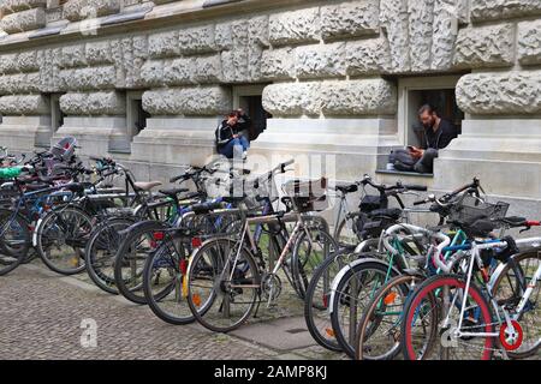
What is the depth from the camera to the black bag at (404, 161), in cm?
1021.1
